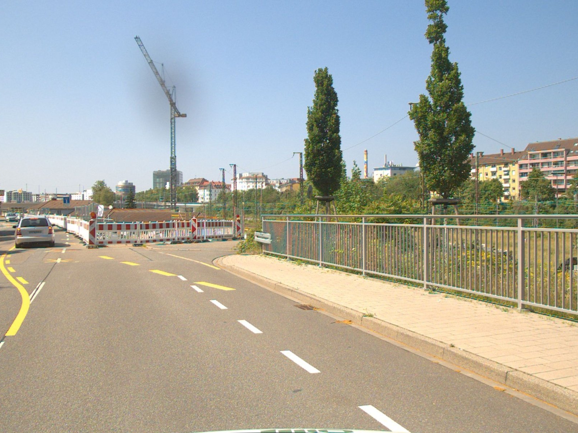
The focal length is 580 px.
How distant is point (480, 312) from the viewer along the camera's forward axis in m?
8.19

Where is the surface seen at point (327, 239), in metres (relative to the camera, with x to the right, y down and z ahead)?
(0.97, 0.56, 15.00)

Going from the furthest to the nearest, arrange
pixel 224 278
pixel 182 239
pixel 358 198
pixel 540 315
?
pixel 358 198
pixel 182 239
pixel 224 278
pixel 540 315

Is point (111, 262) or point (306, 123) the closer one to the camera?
point (111, 262)

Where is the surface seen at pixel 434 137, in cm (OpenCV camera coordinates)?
(329, -171, 1325)

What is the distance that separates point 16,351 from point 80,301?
3.71 metres

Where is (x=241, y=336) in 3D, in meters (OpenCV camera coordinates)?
(-0.60, 1.45, 7.41)

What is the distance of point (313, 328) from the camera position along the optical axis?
7898 millimetres

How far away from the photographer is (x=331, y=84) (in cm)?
2017

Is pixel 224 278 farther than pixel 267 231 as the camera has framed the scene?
No

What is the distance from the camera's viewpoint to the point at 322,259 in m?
15.2

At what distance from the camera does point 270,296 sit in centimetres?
1095

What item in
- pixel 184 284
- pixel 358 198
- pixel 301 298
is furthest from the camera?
pixel 358 198

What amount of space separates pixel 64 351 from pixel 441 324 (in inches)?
180

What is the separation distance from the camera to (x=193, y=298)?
1065cm

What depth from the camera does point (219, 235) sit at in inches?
1262

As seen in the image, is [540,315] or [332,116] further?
[332,116]

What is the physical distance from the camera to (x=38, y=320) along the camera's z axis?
854 cm

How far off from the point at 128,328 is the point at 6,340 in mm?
1515

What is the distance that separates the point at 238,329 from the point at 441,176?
7.30m

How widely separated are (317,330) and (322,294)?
2497 millimetres

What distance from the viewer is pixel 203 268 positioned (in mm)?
16088

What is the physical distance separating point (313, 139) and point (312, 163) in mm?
778
